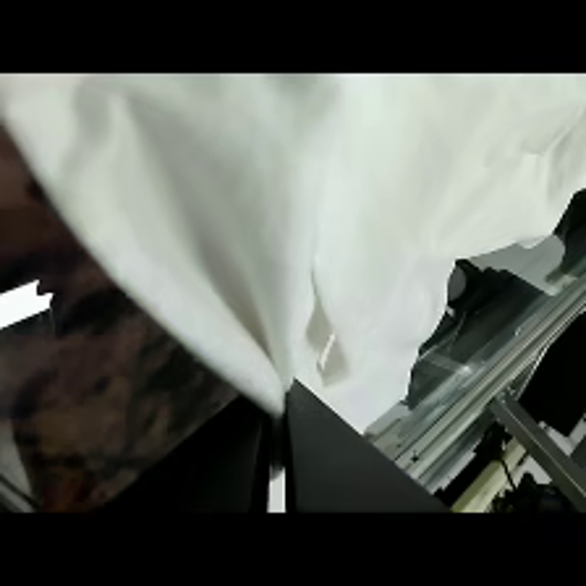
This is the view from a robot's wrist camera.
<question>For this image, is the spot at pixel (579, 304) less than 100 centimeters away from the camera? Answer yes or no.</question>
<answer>Yes</answer>
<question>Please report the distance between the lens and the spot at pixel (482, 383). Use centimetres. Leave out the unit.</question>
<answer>62.0</answer>
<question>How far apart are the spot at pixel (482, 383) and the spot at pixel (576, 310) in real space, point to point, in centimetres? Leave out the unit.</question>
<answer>21.8</answer>
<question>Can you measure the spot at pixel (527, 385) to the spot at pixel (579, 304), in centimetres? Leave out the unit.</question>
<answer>11.6</answer>
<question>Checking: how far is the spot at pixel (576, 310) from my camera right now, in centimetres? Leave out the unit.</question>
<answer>75.3</answer>
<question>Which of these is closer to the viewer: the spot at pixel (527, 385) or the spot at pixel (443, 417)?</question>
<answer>spot at pixel (443, 417)</answer>
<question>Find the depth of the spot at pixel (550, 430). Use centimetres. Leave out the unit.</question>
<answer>78.6</answer>
